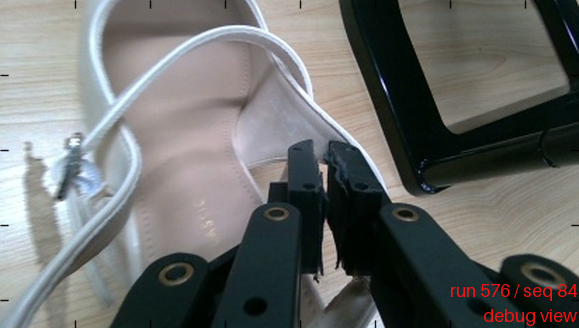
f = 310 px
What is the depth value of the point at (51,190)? 12.0 cm
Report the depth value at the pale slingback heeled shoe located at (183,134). 13.5 cm
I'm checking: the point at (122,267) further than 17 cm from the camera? No
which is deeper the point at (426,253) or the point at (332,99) The point at (332,99)
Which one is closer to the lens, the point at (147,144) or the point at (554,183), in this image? The point at (147,144)
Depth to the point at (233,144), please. 14.9 cm
